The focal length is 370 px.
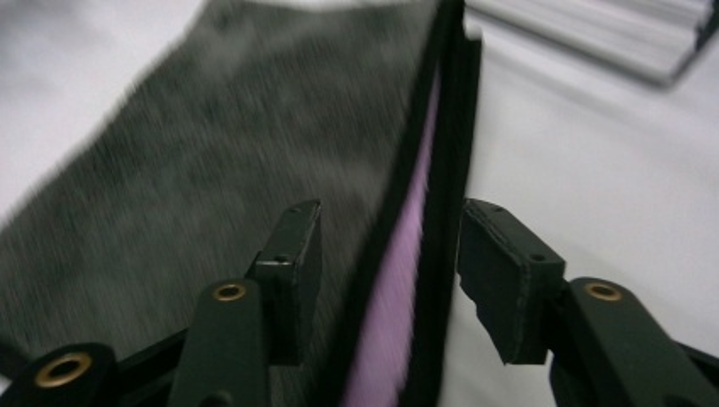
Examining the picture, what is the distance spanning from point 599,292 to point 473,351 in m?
0.07

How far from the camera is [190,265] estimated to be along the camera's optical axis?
14.1cm

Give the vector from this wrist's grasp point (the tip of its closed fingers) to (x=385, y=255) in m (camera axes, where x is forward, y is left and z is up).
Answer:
(0.022, -0.001, -0.012)

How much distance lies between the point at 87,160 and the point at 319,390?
0.17 metres

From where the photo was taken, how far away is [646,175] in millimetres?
148

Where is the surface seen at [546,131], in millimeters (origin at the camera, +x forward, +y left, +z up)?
(165, -84, 32)

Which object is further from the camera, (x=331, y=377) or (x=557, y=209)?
(x=557, y=209)

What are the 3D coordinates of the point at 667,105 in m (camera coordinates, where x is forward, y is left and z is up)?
(0.165, -0.139, 0.044)

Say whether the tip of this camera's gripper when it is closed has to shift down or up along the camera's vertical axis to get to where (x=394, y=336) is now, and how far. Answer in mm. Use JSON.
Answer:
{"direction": "down", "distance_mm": 34}

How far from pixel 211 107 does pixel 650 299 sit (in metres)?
0.21

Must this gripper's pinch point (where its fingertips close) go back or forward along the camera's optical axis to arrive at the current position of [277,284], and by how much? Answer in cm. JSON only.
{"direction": "back", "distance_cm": 4.1}

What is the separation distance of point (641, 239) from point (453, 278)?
75mm

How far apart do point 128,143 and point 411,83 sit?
0.485 ft

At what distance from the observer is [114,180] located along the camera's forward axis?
177 mm

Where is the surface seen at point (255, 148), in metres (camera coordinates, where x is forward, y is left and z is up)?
(0.176, 0.049, 0.026)

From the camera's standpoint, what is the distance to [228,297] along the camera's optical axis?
65 mm

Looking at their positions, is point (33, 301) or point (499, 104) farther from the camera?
point (499, 104)

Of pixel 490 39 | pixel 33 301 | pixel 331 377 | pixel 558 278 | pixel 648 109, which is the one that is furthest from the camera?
pixel 490 39

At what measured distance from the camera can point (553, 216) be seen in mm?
144

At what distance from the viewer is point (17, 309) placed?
0.459 feet

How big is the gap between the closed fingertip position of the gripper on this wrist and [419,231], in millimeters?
32

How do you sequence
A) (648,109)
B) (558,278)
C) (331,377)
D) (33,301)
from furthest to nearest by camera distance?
1. (648,109)
2. (33,301)
3. (331,377)
4. (558,278)

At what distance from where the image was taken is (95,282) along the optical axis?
0.14 metres

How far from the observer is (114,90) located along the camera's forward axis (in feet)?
0.69

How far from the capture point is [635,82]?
0.568 feet

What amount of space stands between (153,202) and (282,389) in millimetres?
111

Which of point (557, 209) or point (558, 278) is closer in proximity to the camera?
point (558, 278)
